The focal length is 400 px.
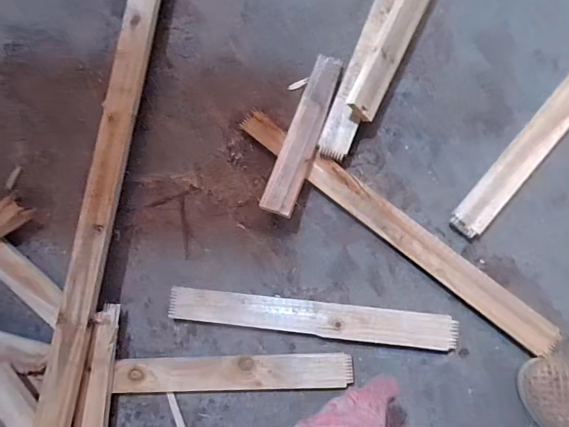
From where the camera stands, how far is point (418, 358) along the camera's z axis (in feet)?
1.59

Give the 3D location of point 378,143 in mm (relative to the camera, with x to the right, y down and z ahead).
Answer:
(124, -92, 530)

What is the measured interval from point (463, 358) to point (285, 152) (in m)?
0.34

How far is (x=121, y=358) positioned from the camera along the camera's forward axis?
51.9cm

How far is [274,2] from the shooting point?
1.922 ft

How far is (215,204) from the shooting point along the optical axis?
55.4 cm

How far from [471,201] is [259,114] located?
0.970ft

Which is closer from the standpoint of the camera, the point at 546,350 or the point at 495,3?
the point at 546,350

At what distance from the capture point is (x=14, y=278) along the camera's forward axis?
534 millimetres

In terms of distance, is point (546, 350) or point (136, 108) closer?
point (546, 350)

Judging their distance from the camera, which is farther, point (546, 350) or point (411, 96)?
point (411, 96)

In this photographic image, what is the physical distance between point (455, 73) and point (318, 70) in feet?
0.59

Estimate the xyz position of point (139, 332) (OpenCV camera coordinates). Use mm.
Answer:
(-193, 158, 531)

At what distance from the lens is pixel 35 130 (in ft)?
2.03

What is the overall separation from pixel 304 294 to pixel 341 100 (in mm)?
252

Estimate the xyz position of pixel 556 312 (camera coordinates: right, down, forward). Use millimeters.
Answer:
(325, 119, 474)

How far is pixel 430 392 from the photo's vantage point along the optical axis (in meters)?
0.48

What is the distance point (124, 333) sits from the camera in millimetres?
527

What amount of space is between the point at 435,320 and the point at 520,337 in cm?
9.6

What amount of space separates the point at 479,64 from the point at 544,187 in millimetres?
181

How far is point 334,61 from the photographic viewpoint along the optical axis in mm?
544
